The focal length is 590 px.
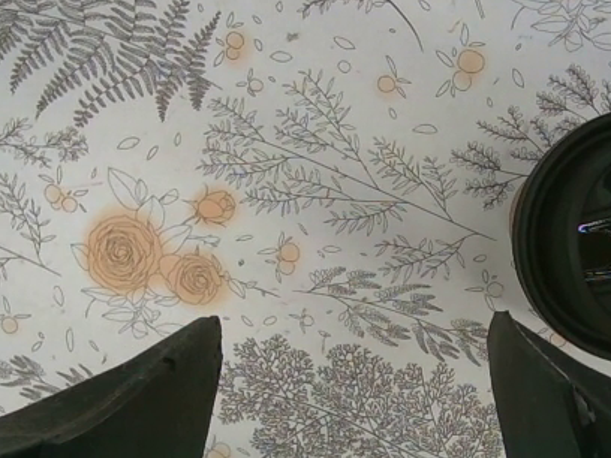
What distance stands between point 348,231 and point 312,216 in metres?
0.020

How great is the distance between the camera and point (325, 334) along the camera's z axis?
0.306m

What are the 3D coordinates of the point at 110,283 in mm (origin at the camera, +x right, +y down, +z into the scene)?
(-103, 29, 322)

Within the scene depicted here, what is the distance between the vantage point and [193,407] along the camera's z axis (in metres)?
0.127

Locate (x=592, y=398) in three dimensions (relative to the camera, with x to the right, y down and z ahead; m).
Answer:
(0.044, 0.026, 0.086)

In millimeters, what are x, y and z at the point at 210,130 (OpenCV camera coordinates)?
(-48, -49, 307)

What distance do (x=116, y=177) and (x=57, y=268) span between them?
59 millimetres

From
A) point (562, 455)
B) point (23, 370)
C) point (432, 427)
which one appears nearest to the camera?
point (562, 455)

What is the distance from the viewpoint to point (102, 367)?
1.070ft

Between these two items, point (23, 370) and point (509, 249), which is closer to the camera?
point (509, 249)

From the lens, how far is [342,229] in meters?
0.300

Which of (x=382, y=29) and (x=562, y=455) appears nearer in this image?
(x=562, y=455)

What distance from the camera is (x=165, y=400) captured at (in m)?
0.110

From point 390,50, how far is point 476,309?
136mm

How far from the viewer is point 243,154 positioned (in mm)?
305

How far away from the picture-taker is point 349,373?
0.305 meters

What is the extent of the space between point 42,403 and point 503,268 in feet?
0.788

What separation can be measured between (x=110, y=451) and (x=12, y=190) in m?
0.275

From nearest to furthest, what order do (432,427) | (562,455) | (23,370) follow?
(562,455), (432,427), (23,370)

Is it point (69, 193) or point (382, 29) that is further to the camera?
point (69, 193)

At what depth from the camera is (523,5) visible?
0.912ft

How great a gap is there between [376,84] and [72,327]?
206 millimetres

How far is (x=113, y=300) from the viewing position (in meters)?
0.322
